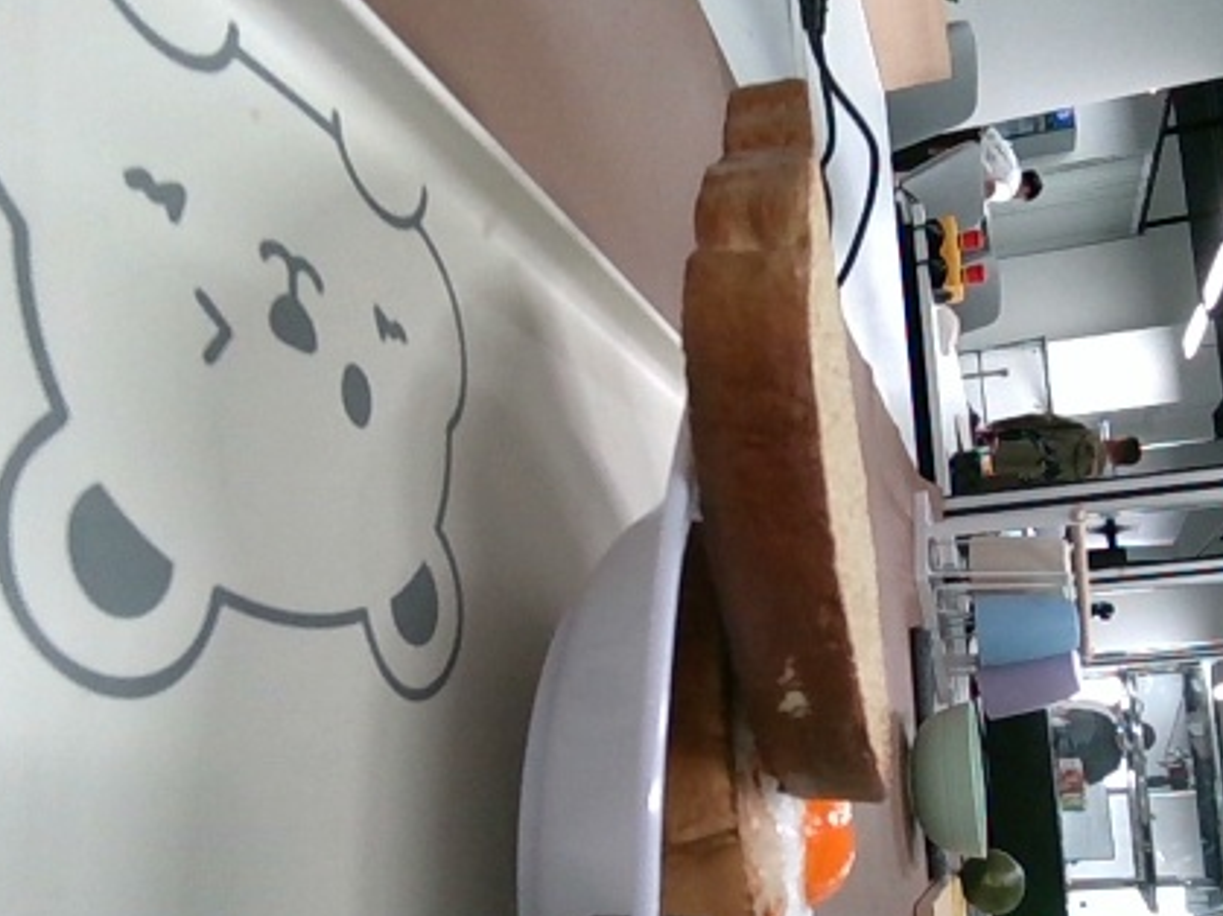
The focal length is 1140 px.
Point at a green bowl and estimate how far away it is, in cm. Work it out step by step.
Pixel: (950, 751)
Endpoints: (948, 710), (948, 850)
Apparent size = 850 - 710 = 140 px
True size: about 11.7 cm
Depth = focal length * true size / apparent size = 1140 * 11.7 / 140 = 95.3 cm
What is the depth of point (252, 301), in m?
0.168
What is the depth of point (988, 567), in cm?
122.7
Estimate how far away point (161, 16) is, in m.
0.154
